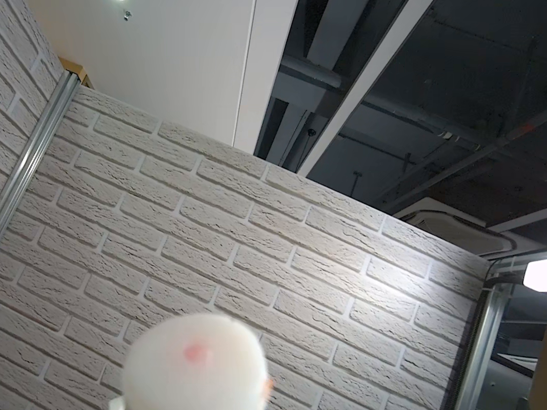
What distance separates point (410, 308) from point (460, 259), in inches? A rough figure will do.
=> 6 inches
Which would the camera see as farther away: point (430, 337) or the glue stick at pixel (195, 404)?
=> point (430, 337)
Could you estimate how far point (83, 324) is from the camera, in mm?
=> 618 millimeters
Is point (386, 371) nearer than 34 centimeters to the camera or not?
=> nope
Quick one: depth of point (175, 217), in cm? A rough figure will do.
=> 71 centimeters
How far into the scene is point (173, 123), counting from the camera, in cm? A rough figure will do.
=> 77 centimeters
